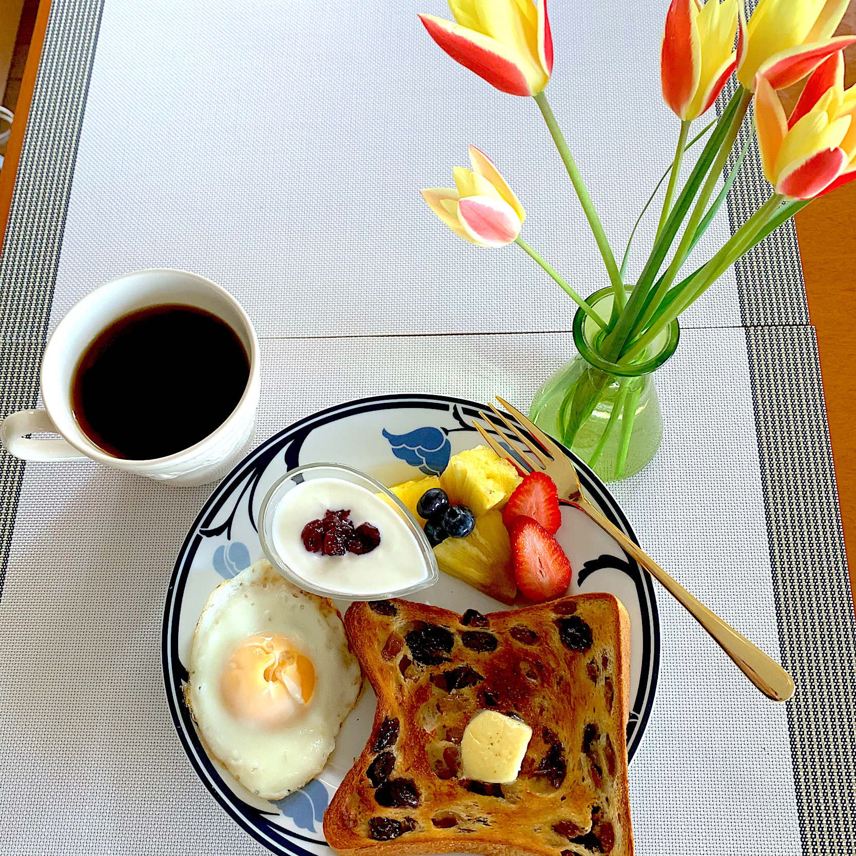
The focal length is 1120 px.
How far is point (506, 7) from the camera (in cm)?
37.5
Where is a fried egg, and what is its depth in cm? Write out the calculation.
Pixel: (270, 680)
Endpoints: (262, 562), (279, 799)
Size in the image = sqrt((279 - 262)^2 + (799 - 562)^2) = 238 px
True size ≈ 10.8 cm
Distance from the camera = focal length * true size / size in the image = 1120 * 10.8 / 238 = 50.8 cm
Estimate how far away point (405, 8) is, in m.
0.644
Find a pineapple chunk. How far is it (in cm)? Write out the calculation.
Pixel: (482, 557)
Endpoints: (466, 537), (512, 602)
Size in the image = sqrt((512 - 466)^2 + (602 - 537)^2) = 80 px
True size ≈ 3.7 cm
Distance from the camera = focal length * true size / size in the image = 1120 * 3.7 / 80 = 51.8 cm
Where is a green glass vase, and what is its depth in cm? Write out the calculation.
Pixel: (606, 399)
Endpoints: (604, 481), (608, 289)
Size in the image = sqrt((608 - 604)^2 + (481 - 289)^2) = 192 px
True size ≈ 8.8 cm
Distance from the camera = focal length * true size / size in the image = 1120 * 8.8 / 192 = 51.3 cm
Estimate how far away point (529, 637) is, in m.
0.508
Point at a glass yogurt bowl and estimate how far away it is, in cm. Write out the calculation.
Pixel: (348, 569)
Endpoints: (264, 499), (438, 578)
Size in the image = sqrt((438 - 264)^2 + (578 - 499)^2) = 191 px
True size ≈ 8.8 cm
Distance from the camera = focal length * true size / size in the image = 1120 * 8.8 / 191 = 51.6 cm
